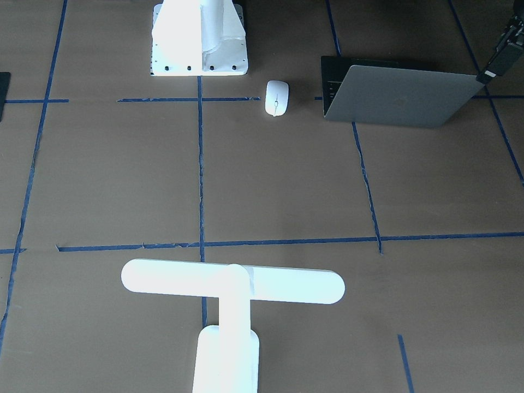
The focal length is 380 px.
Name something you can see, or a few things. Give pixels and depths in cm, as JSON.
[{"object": "white computer mouse", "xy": [276, 103], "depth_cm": 97.3}, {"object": "white desk lamp", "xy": [227, 353], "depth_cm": 42.5}]
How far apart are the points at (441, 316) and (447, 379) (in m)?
0.121
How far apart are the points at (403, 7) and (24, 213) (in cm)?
123.5
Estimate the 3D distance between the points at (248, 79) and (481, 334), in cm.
80.5
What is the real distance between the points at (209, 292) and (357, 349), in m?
0.450
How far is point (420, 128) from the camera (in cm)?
98.2
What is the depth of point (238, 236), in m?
0.847
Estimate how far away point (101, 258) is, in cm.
81.5
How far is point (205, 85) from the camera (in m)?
1.017
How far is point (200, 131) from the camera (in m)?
0.959
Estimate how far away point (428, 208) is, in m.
0.894
